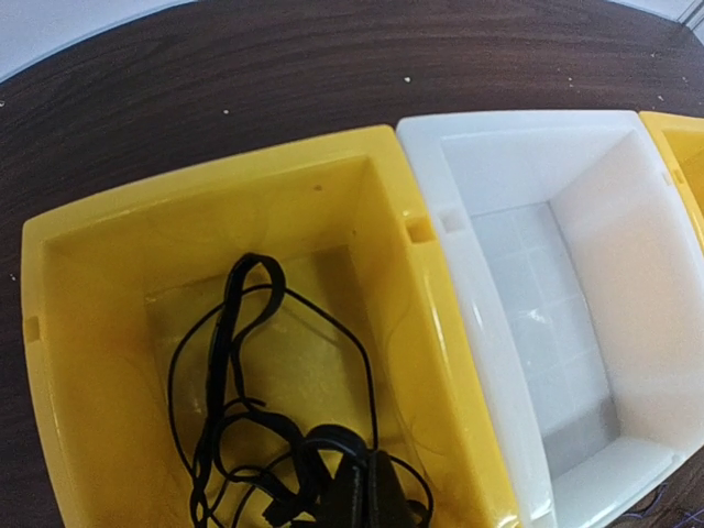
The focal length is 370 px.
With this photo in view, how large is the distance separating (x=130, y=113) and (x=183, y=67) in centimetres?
4.5

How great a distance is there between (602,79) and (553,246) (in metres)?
0.193

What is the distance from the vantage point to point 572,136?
0.391 ft

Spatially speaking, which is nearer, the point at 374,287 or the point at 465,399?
the point at 465,399

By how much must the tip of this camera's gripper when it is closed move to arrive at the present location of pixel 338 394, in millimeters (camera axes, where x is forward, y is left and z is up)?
(61, 11, 1)

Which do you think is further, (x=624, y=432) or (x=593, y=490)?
(x=624, y=432)

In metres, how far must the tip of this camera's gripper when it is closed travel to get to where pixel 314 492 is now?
0.038

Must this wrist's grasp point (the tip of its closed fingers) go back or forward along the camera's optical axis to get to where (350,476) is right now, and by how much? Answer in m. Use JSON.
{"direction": "back", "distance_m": 0.017}

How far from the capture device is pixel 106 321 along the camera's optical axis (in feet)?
0.362

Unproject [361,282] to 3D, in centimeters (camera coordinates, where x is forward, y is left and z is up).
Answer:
(16.2, 0.0, -0.3)

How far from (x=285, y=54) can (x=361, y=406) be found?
0.209m

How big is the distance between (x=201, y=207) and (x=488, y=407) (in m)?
0.094

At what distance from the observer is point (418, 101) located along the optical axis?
0.204 m

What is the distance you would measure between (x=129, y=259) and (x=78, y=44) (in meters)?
0.241

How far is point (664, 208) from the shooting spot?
118mm

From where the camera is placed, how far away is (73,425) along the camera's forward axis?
0.244 feet

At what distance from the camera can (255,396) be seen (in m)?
0.150

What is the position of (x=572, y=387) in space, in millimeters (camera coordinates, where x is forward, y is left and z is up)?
(168, -111, -59)

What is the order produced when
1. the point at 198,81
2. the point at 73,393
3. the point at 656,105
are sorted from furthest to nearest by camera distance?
the point at 656,105 > the point at 198,81 > the point at 73,393

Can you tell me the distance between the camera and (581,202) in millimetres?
168

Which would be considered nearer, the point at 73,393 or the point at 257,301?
the point at 73,393

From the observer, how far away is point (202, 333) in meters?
0.153

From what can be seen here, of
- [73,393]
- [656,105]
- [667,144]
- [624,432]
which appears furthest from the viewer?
[656,105]

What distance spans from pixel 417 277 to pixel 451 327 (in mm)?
15

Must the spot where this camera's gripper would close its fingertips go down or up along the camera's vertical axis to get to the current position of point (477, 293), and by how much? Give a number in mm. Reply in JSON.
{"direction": "up", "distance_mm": 48}

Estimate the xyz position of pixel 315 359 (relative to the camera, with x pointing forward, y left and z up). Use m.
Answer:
(0.157, 0.020, -0.036)

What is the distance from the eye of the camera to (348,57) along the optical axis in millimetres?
208
